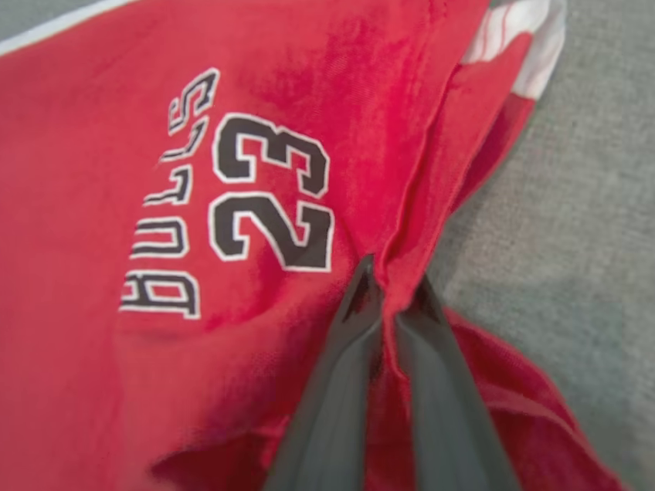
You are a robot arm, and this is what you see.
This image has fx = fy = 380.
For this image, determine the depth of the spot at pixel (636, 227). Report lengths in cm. Roughly 8.2 cm.
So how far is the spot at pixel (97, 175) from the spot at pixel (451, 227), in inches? 4.7 in or so.
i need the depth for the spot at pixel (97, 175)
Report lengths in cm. Around 13.8 cm.
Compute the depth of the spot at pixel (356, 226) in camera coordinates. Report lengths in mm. 102 mm, roughly.
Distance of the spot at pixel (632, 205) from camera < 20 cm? yes
